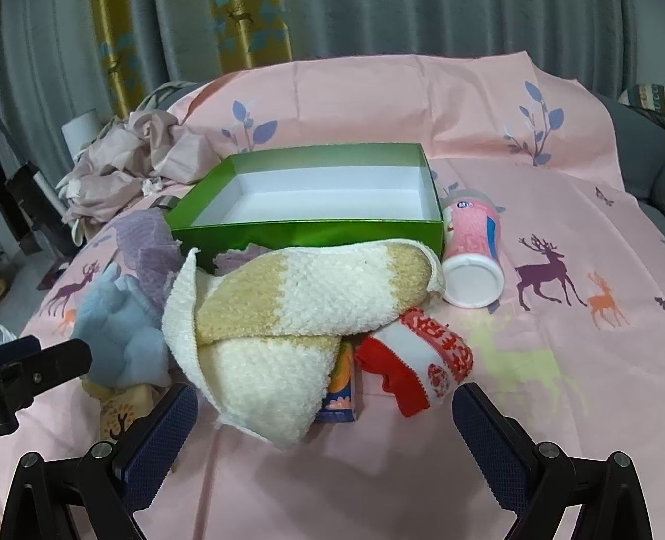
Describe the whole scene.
A pink cloth printed with deer and leafy sprigs covers the surface, with an open green box with a white interior standing on it. In front of and beside the box are a folded white and beige towel, a light blue soft item, a red and white patterned cloth item, a pink and white container and some small boxes. Black gripper jaws reach in from the bottom, and grey and gold curtains hang in the background.
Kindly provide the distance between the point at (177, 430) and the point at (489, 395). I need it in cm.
18.7
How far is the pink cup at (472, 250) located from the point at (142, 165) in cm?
60.4
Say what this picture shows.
A robot's gripper jaws face a cluster of soft items and small packages gathered around an open green box on a pink deer-patterned cloth.
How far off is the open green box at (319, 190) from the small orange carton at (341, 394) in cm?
31.9
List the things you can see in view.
There is an open green box, a white and beige towel, a red and white patterned cloth item, a pink and white container, a light blue soft item, purple mesh-like material, small boxes, a pink deer-print cloth, curtains and black gripper jaws.
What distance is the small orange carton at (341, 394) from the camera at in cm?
16.8
